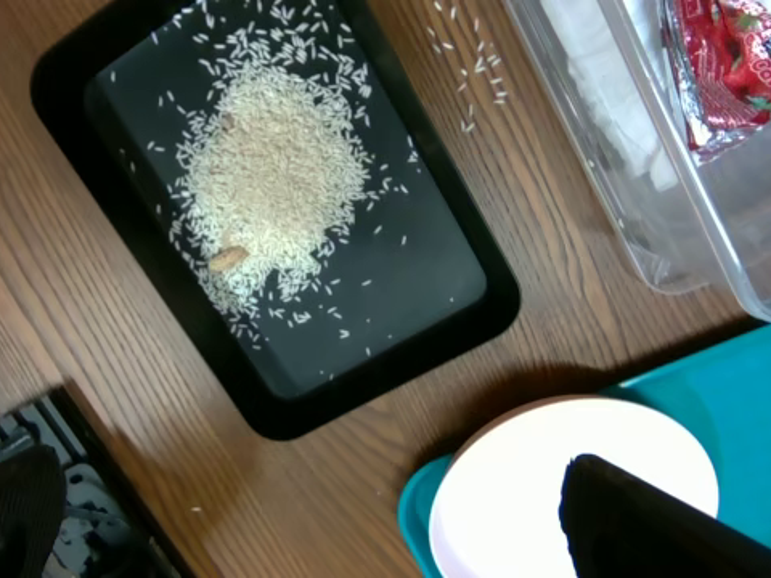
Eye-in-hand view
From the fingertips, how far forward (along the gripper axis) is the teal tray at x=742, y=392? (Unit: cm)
Around 21 cm.
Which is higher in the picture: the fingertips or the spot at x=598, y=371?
The spot at x=598, y=371.
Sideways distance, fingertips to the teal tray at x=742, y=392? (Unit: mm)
284 mm right.
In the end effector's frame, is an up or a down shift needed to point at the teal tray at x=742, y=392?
Down.
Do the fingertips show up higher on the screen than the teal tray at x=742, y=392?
No.
